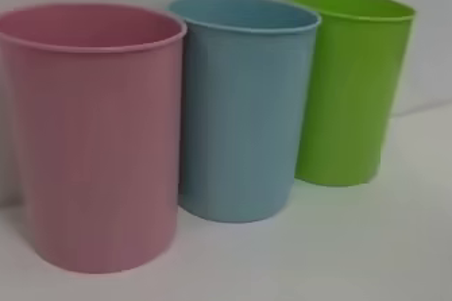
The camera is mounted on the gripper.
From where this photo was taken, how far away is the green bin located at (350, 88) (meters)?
0.632 m
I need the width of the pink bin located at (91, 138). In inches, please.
5.7 in
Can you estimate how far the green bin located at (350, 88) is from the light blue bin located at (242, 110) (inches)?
6.3 in
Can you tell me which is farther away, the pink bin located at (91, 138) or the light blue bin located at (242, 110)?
the light blue bin
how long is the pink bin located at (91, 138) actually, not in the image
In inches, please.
10.5 in
